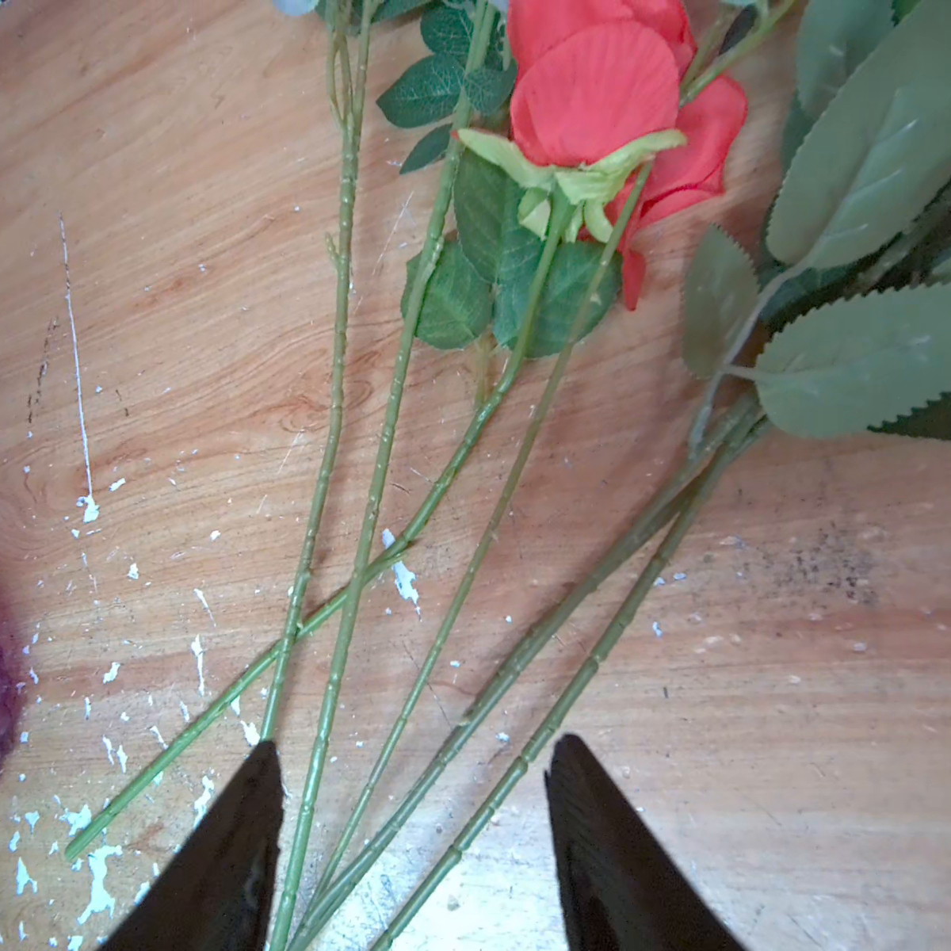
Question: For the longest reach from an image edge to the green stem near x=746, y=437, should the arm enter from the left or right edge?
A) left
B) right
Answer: A

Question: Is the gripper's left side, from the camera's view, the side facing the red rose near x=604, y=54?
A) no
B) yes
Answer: A

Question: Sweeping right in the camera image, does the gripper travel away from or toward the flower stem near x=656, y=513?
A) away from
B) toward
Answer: B

